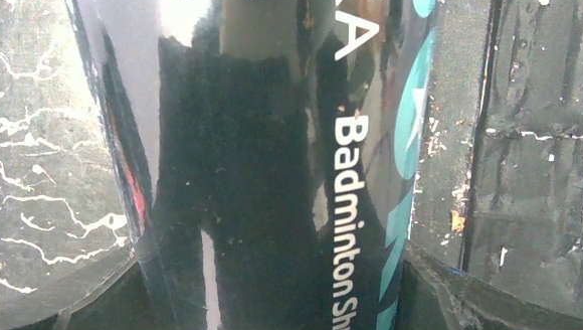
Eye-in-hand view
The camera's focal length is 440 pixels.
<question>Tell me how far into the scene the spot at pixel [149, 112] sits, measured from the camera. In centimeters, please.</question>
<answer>6.3 cm</answer>
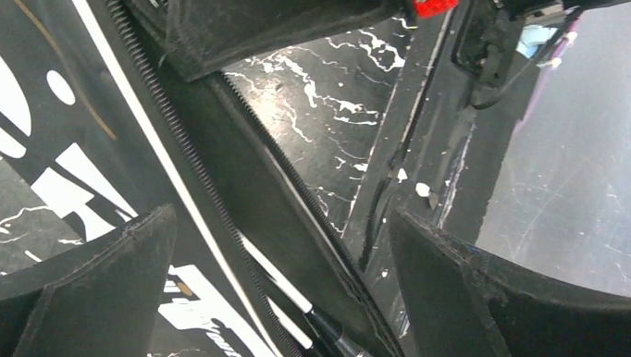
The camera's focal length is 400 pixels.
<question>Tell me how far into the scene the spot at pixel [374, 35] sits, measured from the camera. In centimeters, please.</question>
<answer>36.7 cm</answer>
